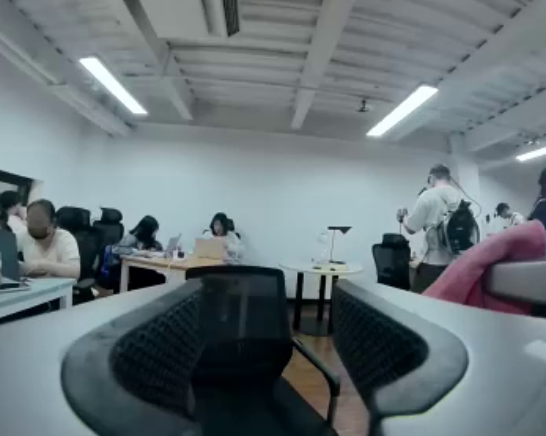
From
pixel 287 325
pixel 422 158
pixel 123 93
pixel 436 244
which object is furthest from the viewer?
pixel 422 158

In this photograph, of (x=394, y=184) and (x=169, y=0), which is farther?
(x=394, y=184)

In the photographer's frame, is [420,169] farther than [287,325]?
Yes

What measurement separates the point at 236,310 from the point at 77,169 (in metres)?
3.891

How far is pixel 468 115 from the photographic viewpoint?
289.9cm

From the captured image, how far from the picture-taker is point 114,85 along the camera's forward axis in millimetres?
1813

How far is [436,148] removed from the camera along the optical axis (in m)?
3.649

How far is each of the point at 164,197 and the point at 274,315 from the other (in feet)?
9.390

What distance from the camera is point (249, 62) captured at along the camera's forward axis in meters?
2.275

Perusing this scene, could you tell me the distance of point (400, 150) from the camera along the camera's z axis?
3595mm

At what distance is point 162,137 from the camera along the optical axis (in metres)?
3.357

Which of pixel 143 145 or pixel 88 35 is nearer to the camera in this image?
pixel 88 35

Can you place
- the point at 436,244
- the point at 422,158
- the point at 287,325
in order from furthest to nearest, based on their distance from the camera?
the point at 422,158 > the point at 436,244 > the point at 287,325

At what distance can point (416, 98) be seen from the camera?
1763 mm

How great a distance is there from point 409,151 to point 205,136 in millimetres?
3397

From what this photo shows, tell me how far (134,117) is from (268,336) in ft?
12.174

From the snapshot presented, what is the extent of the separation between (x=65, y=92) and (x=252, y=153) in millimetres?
2593

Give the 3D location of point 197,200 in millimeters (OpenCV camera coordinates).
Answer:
(-1099, -233, 3369)

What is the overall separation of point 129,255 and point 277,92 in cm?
263.9

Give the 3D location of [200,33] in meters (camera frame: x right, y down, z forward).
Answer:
(-0.579, -1.426, 1.463)

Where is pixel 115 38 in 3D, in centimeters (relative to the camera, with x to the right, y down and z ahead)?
(-170.8, -183.5, 177.7)

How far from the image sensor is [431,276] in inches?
61.79

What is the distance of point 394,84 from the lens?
7.961 ft
